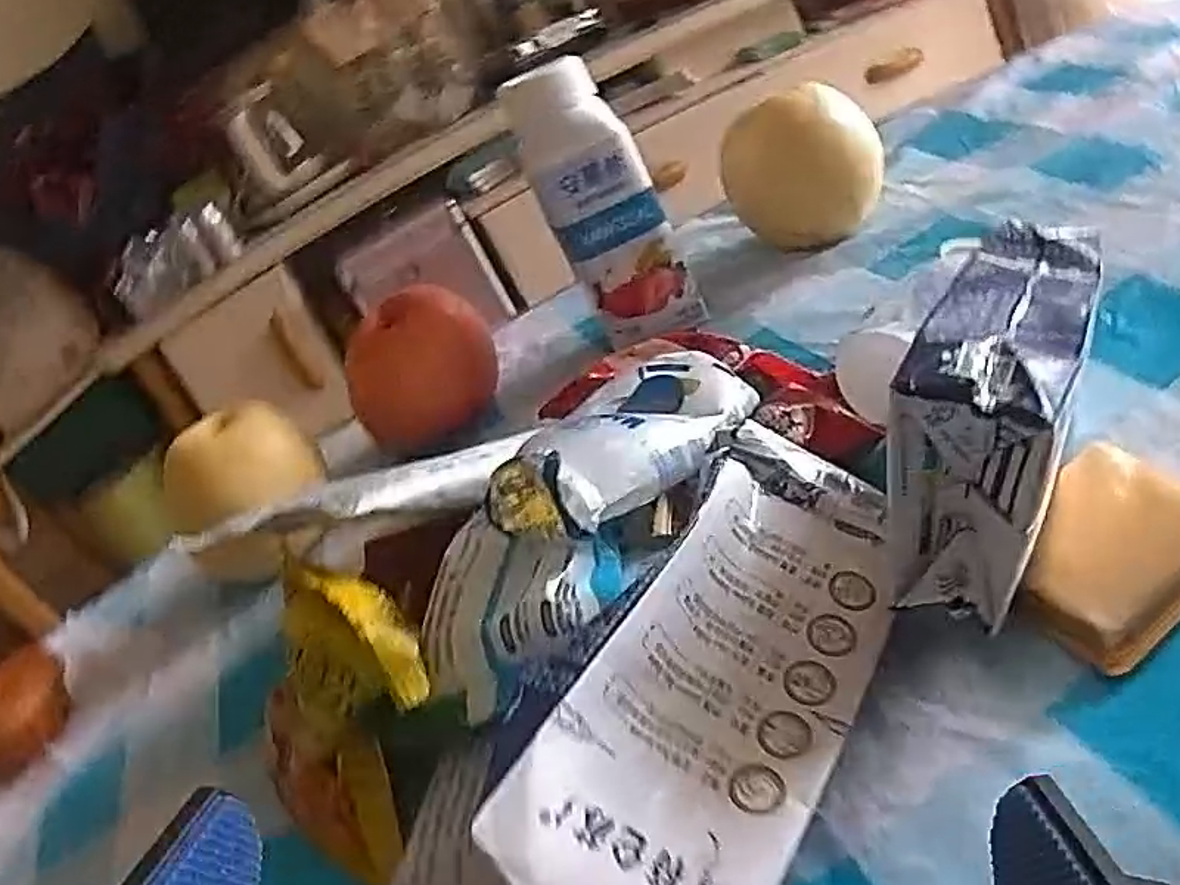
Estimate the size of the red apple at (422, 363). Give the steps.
Physical size ≈ 7.4 cm
Endpoints: (354, 409), (484, 322)
Apparent size = √((484 - 354)² + (409 - 322)²) = 156 px
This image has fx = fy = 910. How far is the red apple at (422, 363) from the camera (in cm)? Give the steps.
Distance = focal length × physical size / apparent size = 910 × 7.4 / 156 = 43.2 cm
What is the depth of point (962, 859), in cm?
17.5
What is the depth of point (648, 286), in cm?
39.7
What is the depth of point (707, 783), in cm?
16.9
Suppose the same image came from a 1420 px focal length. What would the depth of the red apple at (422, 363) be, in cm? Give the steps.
Distance = focal length × physical size / apparent size = 1420 × 7.4 / 156 = 67.4 cm
